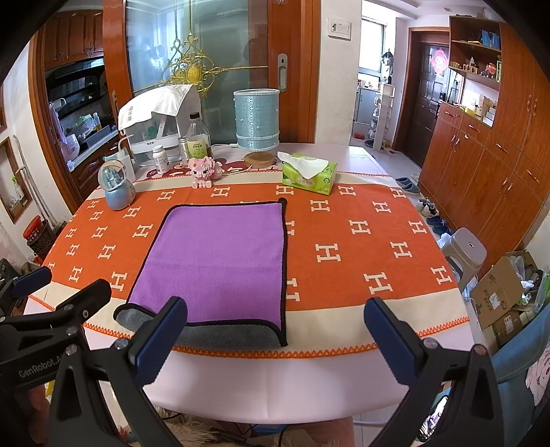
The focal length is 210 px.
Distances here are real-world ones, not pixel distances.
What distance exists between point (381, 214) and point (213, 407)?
53.7 centimetres

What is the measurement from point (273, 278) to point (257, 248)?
0.074 metres

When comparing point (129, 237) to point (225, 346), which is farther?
point (129, 237)

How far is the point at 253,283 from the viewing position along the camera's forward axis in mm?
352

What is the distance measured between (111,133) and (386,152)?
3.465 metres

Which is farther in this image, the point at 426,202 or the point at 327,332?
the point at 426,202

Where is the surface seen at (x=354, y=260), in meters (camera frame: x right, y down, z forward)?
(0.152, 0.047, 0.388)

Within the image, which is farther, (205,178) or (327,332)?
(205,178)

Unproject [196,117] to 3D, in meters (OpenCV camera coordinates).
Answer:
(-0.235, -0.353, 0.518)

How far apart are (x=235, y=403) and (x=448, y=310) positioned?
407mm

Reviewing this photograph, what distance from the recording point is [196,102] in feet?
2.164

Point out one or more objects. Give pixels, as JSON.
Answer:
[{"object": "grey stool", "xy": [464, 251]}]

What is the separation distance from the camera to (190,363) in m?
0.253

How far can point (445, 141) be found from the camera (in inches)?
53.23

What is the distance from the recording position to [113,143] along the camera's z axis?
4.571ft

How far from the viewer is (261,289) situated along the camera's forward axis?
0.344m

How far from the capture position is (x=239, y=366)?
0.841ft

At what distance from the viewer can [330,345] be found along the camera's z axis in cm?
27.7
